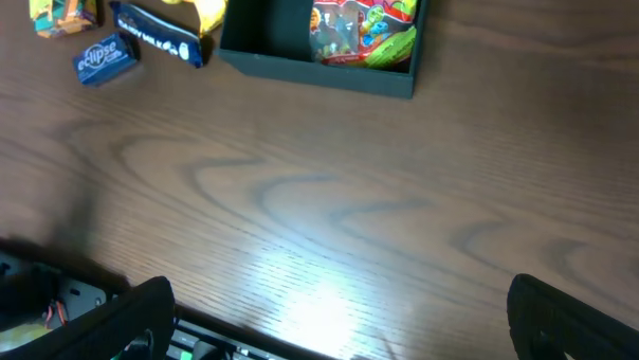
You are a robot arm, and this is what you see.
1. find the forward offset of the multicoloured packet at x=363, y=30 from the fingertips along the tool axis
31.8 centimeters more.
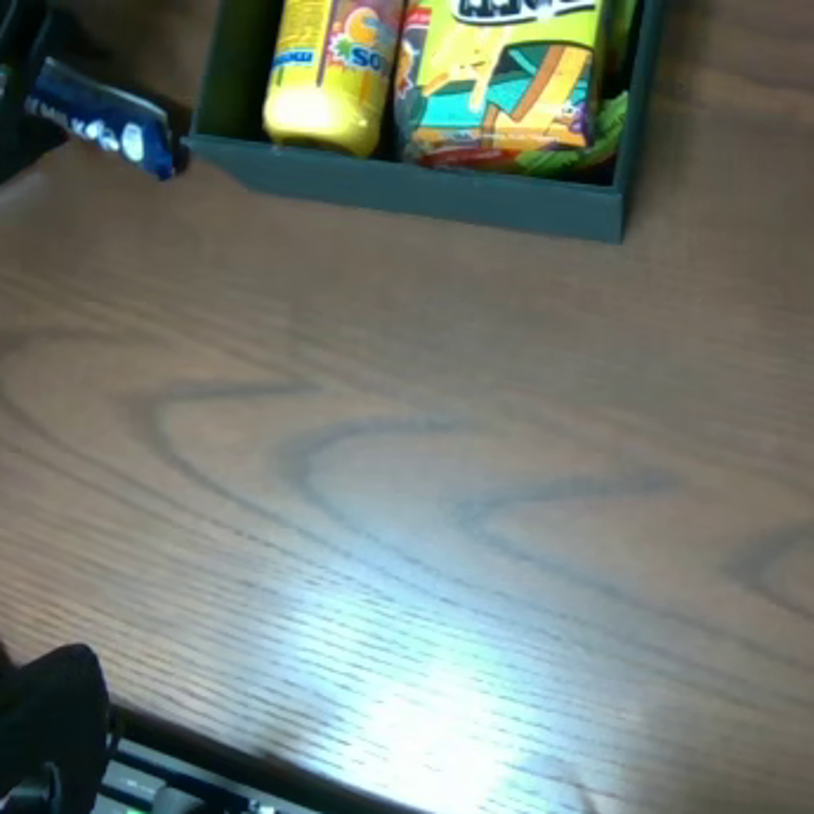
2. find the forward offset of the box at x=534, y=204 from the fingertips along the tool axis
28.5 centimeters more.
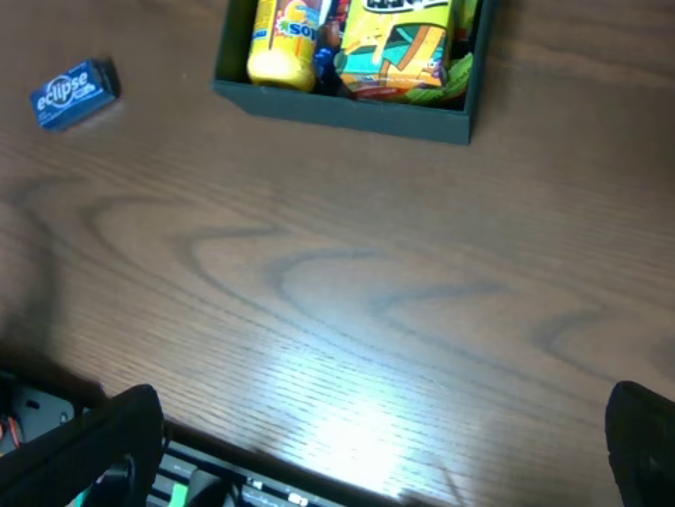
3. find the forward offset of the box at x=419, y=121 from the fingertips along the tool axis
28.4 centimeters more.
